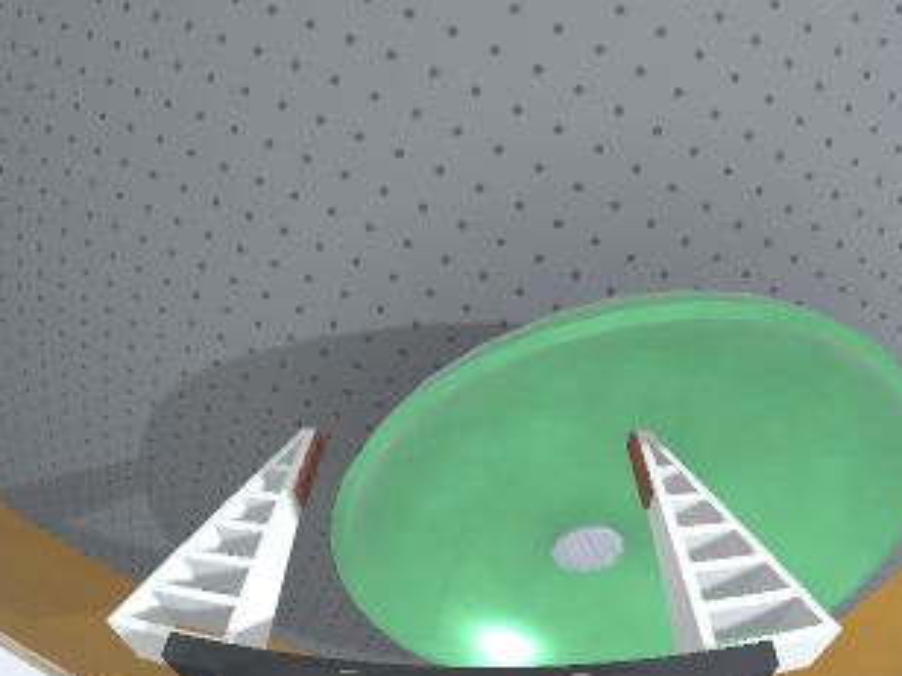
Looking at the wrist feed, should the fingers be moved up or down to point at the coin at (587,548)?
Down in the wrist-cam view.
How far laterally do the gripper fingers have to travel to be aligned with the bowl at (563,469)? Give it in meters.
Looks like 0.024 m to the right.
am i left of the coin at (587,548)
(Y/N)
Y
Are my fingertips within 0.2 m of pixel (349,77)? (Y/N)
Y
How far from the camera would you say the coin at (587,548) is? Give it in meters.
I'd estimate 0.158 m.
